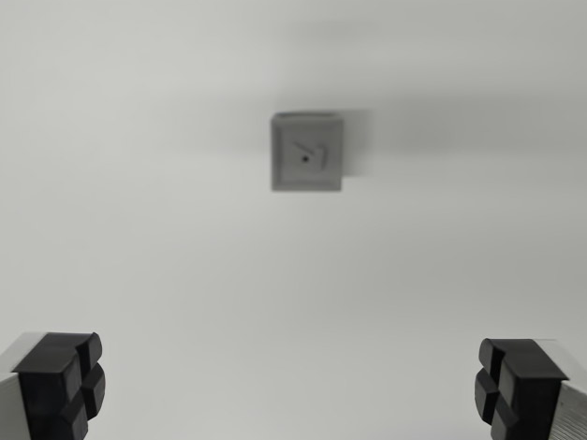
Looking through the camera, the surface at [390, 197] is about 16.4 inches away.
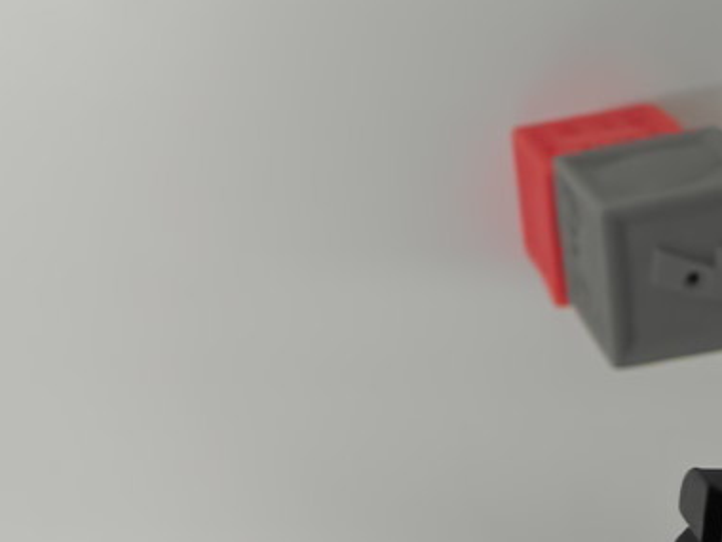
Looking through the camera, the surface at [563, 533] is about 18.1 inches away.
